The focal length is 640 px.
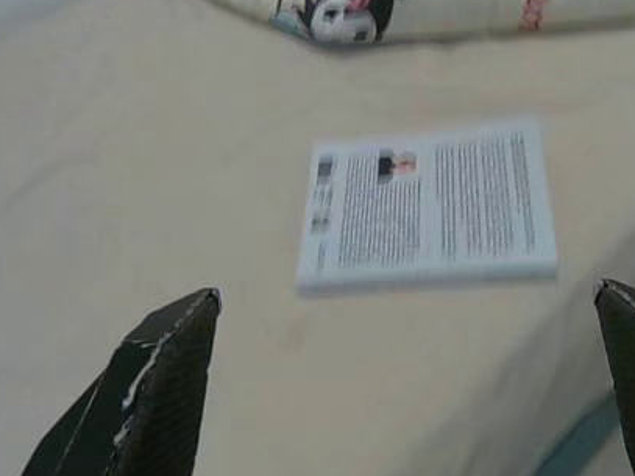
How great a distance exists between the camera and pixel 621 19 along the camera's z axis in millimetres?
637

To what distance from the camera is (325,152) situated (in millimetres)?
584

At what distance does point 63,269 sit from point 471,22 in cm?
48.3

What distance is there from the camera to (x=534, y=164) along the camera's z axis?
1.674 feet

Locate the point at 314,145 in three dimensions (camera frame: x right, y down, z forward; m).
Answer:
(-0.002, -0.091, 0.632)

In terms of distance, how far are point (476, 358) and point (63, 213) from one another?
43.7 cm

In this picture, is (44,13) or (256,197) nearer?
(256,197)

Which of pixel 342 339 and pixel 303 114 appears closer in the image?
pixel 342 339

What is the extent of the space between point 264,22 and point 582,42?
15.31 inches

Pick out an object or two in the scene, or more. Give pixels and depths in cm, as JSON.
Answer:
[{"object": "booklet", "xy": [428, 206], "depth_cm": 51.8}]

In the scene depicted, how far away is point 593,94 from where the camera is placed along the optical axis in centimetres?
58.6

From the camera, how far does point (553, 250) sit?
0.47 m

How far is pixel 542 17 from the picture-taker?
651 millimetres

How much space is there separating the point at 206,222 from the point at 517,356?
0.30m

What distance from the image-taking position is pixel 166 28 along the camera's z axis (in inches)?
33.64

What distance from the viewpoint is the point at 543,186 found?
1.631 ft

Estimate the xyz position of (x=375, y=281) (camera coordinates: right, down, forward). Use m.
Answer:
(0.045, 0.033, 0.496)

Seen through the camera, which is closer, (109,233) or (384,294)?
(384,294)
